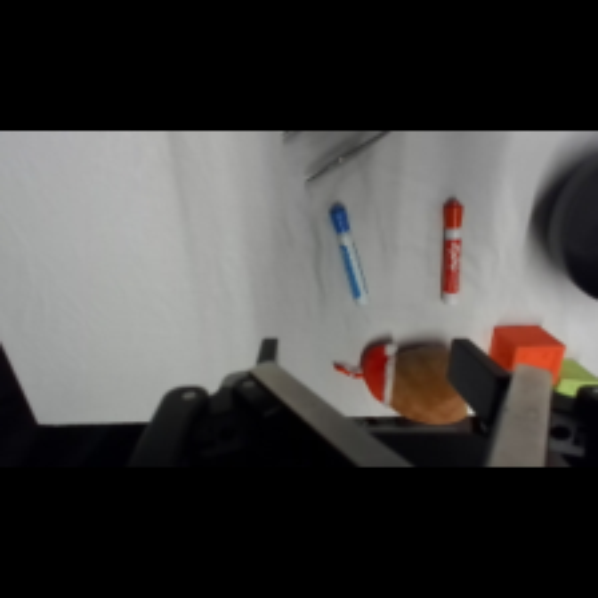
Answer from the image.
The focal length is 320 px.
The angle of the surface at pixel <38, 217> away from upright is 90 degrees.
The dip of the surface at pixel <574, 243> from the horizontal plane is 11 degrees.
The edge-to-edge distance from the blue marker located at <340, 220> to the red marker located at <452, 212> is 9 centimetres.
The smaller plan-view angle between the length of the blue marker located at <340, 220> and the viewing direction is 22 degrees.
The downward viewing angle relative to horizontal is 68 degrees.
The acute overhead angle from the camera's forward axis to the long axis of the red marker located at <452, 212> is 12 degrees.
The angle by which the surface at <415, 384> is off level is 47 degrees.
